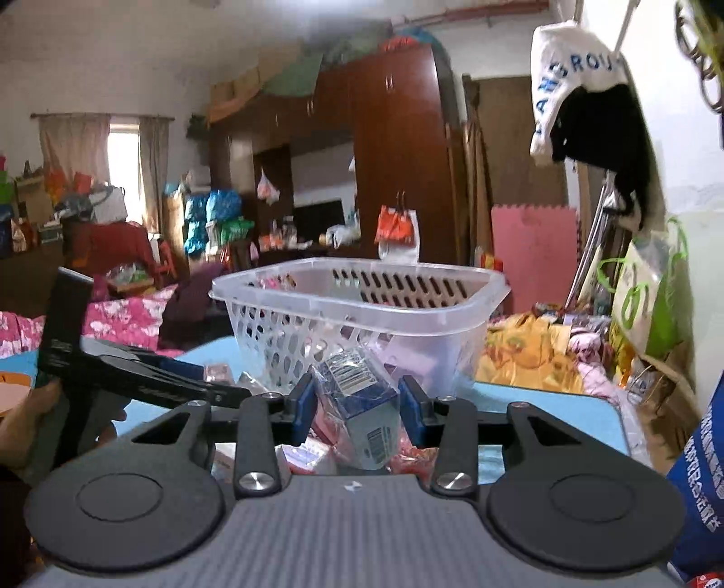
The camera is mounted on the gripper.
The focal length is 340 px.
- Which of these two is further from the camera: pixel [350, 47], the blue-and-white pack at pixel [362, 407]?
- Pixel [350, 47]
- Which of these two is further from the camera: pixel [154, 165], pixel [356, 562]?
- Pixel [154, 165]
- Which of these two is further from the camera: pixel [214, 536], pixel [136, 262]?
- Pixel [136, 262]
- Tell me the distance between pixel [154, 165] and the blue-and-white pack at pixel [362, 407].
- 421 cm
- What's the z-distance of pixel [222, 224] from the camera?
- 310 cm
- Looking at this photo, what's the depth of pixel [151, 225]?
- 326 cm
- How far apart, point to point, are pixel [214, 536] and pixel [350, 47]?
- 320 cm
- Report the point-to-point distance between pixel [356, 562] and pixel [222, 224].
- 343 cm
